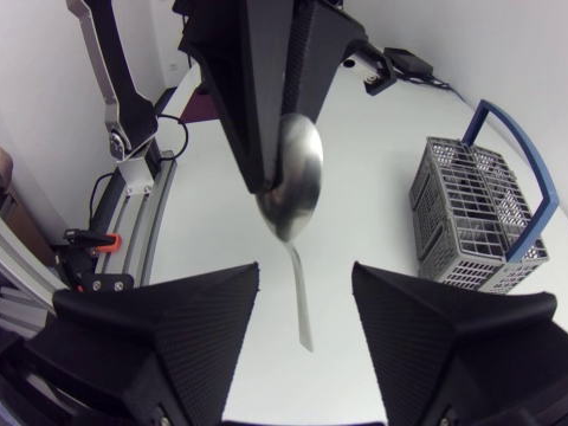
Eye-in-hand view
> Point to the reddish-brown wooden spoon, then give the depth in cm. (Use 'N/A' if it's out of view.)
N/A
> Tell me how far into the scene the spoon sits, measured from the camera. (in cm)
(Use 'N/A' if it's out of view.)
about 8.6 cm
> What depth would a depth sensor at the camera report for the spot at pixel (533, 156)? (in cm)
about 18.0 cm
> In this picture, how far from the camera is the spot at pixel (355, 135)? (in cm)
about 57.1 cm
